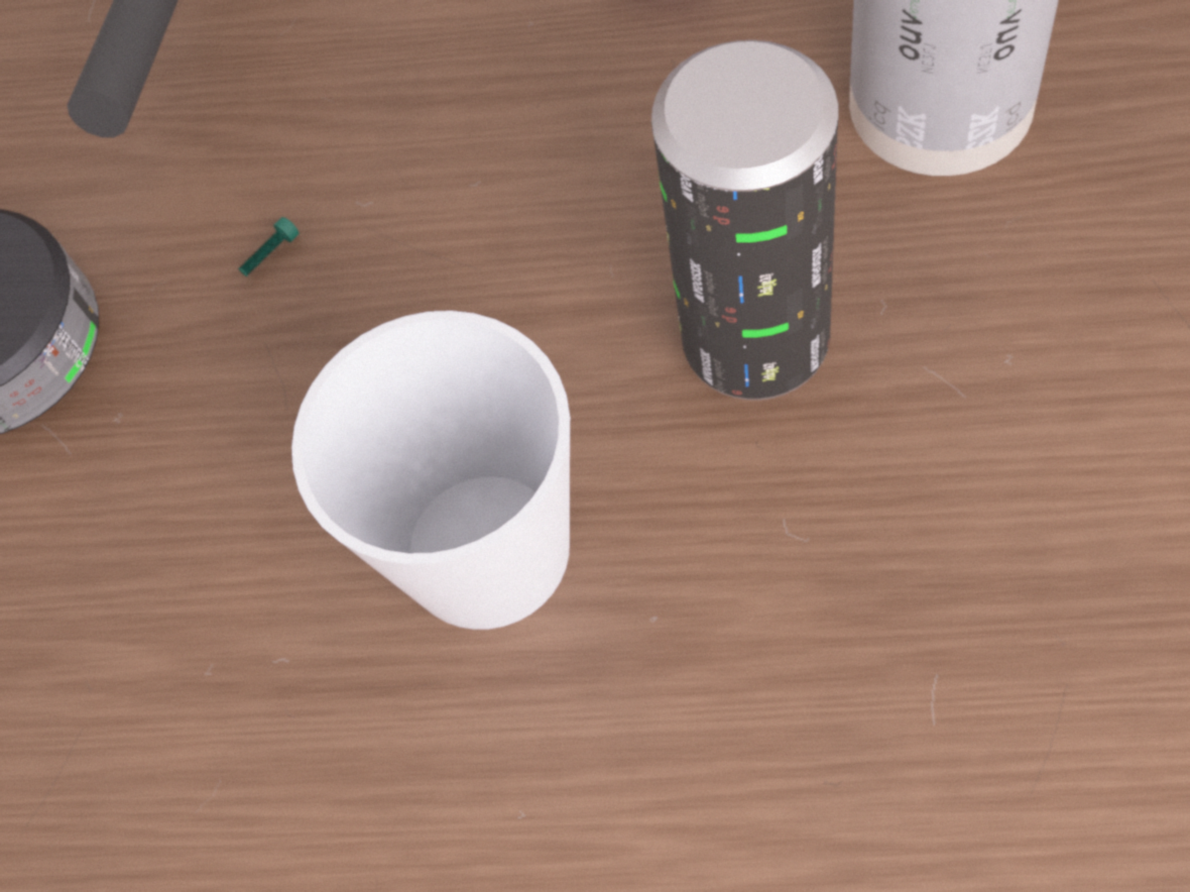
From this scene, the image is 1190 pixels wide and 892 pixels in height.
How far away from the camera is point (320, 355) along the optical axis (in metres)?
0.573

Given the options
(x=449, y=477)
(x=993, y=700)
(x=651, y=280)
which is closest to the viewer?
(x=993, y=700)

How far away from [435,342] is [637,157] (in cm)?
15.9

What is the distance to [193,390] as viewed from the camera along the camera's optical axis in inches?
22.54

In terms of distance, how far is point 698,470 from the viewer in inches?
20.99

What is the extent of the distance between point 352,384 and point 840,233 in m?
0.201

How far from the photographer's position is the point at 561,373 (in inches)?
21.92

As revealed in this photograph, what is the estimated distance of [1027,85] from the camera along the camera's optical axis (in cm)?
54.4

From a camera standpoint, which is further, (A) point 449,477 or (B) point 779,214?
(A) point 449,477

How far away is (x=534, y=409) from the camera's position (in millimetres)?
483

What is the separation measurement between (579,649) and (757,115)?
18.6cm

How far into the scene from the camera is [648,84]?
2.002 ft

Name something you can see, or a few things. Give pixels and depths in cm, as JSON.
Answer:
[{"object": "cup", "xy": [443, 464], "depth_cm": 52.6}, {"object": "can", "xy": [750, 213], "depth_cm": 43.6}]

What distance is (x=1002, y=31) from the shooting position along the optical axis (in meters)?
0.506

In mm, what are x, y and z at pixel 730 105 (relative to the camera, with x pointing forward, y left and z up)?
(434, -38, 97)

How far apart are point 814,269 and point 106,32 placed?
0.918 feet

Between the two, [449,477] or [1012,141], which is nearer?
[449,477]

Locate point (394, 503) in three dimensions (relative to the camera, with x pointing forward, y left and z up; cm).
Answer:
(51.5, 6.8, -2.0)
